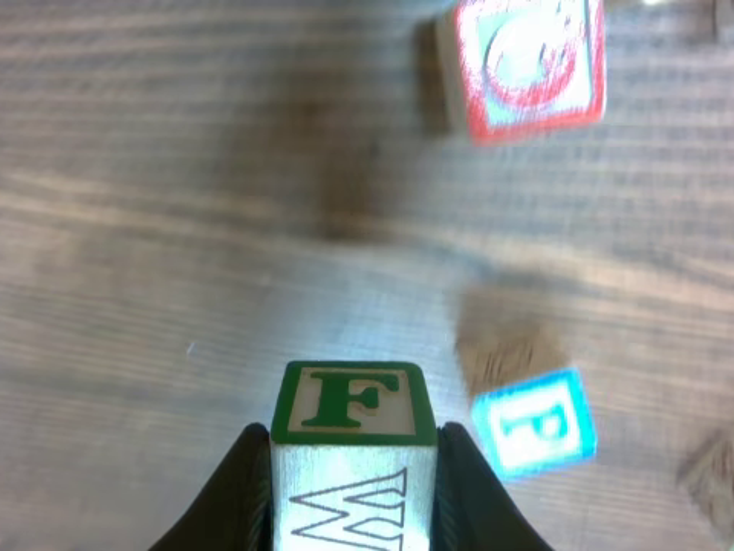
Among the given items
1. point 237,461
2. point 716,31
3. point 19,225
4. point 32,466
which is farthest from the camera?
point 32,466

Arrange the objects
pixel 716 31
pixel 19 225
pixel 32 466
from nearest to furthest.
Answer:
1. pixel 716 31
2. pixel 19 225
3. pixel 32 466

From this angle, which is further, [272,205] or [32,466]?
[32,466]

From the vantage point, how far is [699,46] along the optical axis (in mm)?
131

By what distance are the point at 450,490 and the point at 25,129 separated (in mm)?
151

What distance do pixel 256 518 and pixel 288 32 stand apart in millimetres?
116

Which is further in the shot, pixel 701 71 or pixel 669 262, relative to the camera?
pixel 669 262

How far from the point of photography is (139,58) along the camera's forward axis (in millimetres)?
133

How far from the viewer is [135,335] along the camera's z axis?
0.17 m

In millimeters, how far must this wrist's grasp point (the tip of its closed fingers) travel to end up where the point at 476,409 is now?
58

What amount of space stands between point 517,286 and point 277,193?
0.08 meters

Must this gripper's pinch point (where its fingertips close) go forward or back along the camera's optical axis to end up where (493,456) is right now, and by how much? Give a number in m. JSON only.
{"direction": "forward", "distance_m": 0.052}

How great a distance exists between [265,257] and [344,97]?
0.177 ft

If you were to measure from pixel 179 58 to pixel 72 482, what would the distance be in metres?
0.17

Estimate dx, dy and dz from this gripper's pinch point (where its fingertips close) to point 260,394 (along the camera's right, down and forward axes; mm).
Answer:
(-33, 8, 81)

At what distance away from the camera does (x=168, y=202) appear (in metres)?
0.15

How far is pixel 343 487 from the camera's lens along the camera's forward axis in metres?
0.09

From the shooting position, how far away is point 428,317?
0.534 ft

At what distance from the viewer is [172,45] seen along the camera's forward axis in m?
0.13

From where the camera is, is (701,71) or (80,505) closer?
(701,71)

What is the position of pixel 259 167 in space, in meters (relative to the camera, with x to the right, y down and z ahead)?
(-0.032, -0.032, 0.144)

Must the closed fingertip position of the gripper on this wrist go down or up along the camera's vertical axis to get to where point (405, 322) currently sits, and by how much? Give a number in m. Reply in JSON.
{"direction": "up", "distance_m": 0.019}

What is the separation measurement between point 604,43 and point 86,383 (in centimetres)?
19.7

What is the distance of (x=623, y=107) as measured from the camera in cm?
13.7

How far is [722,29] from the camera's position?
12.7 centimetres

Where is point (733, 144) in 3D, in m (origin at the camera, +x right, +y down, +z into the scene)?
(0.101, -0.036, 0.140)

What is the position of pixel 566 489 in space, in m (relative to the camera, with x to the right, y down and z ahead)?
(0.075, 0.081, 0.190)
